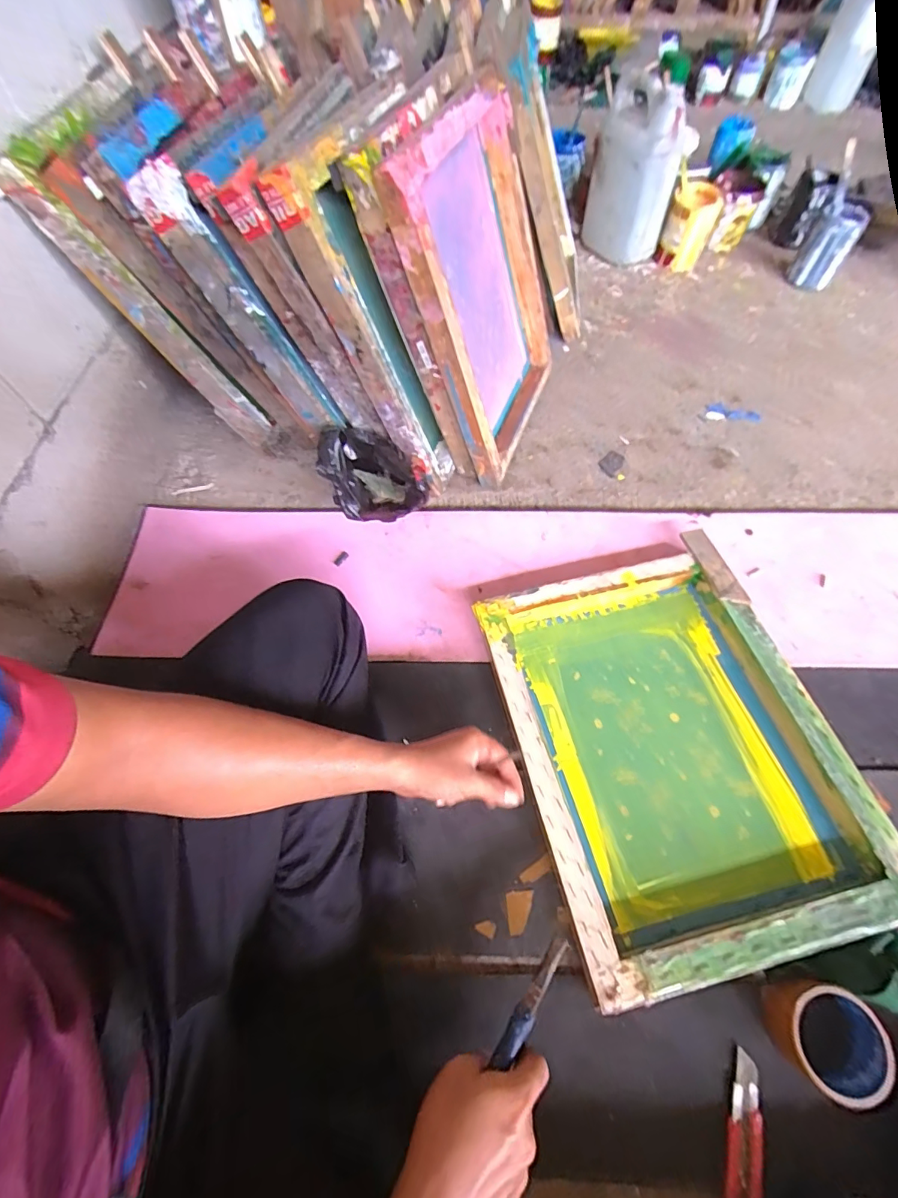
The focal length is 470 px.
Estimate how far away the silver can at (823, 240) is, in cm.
108.7
